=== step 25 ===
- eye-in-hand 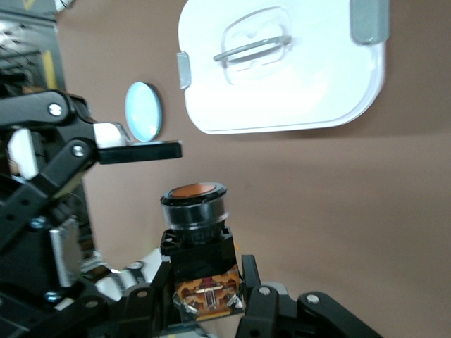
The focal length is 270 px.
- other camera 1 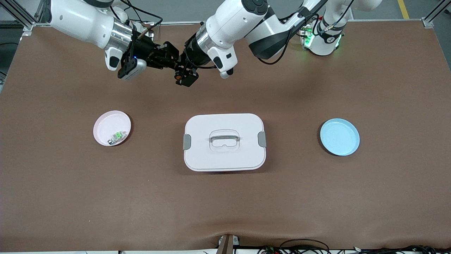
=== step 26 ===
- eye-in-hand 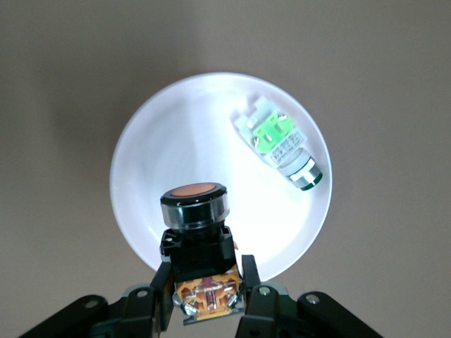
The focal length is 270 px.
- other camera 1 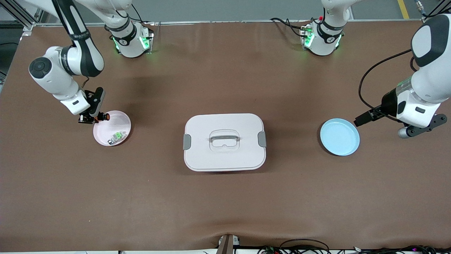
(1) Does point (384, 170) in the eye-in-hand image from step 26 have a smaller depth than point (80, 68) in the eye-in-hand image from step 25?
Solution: yep
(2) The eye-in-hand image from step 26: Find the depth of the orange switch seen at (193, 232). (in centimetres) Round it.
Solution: roughly 13 cm
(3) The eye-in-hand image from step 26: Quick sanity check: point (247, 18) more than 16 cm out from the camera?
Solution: yep
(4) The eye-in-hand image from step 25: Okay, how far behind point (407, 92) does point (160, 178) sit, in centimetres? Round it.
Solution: roughly 48 cm
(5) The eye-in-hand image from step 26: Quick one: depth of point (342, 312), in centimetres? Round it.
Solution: roughly 10 cm
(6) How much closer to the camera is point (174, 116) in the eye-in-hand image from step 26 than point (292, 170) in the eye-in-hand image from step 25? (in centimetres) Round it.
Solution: 33 cm
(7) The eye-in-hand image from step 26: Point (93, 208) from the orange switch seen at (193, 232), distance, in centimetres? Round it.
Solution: roughly 15 cm
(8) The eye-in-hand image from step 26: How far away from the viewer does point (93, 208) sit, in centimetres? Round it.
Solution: roughly 24 cm
